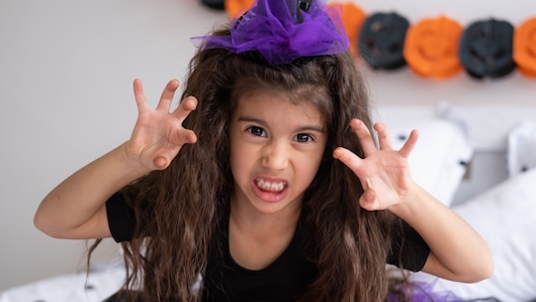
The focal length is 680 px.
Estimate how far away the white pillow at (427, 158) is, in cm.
193.0
